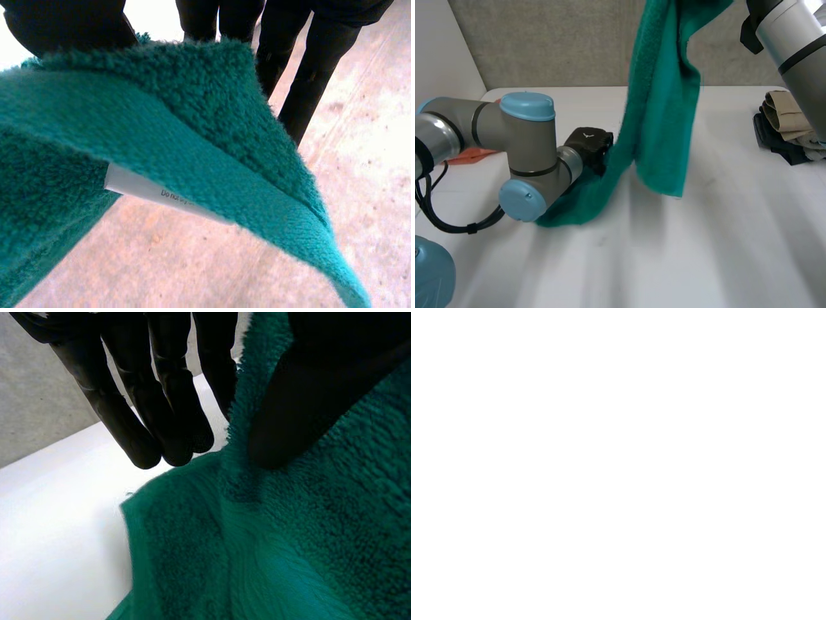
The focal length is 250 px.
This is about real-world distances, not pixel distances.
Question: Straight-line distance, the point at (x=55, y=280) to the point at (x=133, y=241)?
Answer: approx. 254 mm

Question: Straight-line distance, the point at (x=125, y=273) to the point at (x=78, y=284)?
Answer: approx. 144 mm

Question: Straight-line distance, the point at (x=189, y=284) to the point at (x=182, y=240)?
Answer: approx. 112 mm

